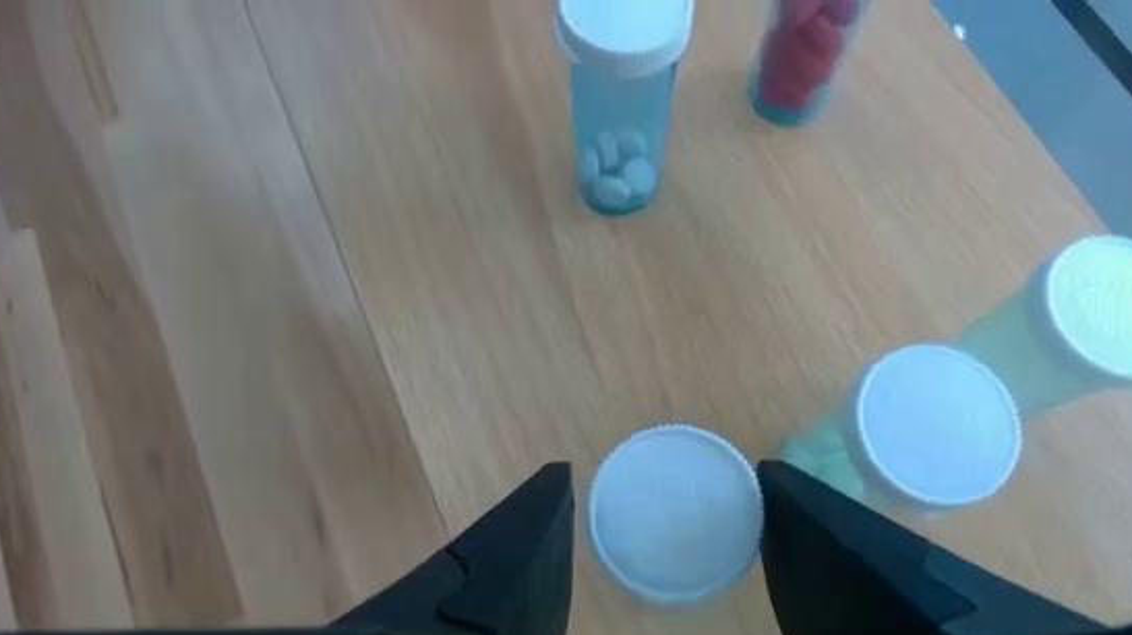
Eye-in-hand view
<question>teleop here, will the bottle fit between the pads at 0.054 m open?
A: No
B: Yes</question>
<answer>B: Yes</answer>
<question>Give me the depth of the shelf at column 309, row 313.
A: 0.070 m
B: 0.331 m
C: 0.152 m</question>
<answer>B: 0.331 m</answer>
